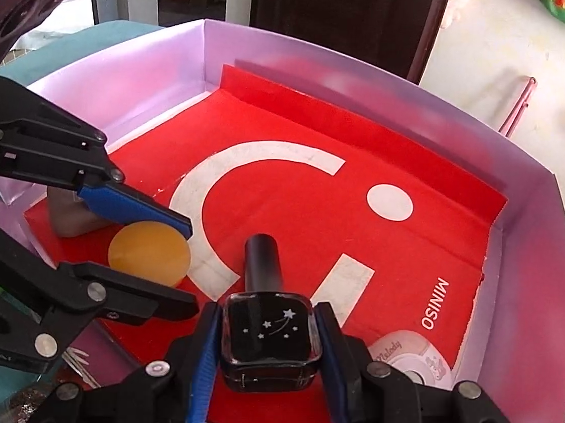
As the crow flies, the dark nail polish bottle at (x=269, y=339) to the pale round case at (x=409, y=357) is 5.6 centimetres.
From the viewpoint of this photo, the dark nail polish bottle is 9.9 centimetres away.
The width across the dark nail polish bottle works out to 3.2 centimetres.
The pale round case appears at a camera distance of 10.5 centimetres.
